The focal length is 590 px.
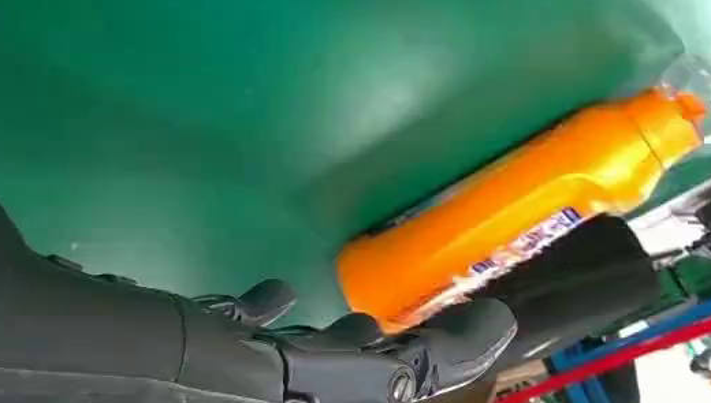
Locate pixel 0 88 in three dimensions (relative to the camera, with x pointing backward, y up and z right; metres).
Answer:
(-0.218, 0.042, -0.131)

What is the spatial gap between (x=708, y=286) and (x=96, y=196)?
8.754ft

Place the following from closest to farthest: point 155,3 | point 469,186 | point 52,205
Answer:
point 155,3, point 52,205, point 469,186

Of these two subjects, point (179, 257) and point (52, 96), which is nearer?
point (52, 96)

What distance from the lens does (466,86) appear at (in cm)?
32.7

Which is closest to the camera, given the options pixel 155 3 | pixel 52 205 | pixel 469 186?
pixel 155 3

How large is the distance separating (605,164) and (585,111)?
0.042 m

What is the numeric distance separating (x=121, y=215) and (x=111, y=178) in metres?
0.038

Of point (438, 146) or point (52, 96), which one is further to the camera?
point (438, 146)

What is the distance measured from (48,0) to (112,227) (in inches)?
6.36

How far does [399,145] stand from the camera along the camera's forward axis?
1.178 ft

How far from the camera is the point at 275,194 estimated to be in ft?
1.179

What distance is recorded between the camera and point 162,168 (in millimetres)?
297

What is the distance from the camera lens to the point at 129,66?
0.230m

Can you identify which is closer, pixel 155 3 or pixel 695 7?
pixel 155 3

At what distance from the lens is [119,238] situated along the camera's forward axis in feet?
1.119

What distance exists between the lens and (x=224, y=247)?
0.401 metres

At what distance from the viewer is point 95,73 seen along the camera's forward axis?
22.7cm

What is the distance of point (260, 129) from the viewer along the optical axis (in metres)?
0.296

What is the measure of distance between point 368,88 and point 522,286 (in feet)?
1.147

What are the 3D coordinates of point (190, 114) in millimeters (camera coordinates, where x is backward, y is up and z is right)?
(-268, 40, -74)

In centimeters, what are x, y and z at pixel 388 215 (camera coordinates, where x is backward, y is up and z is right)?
(-44.6, -1.0, 2.5)

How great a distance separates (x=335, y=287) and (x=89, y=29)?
1.246ft
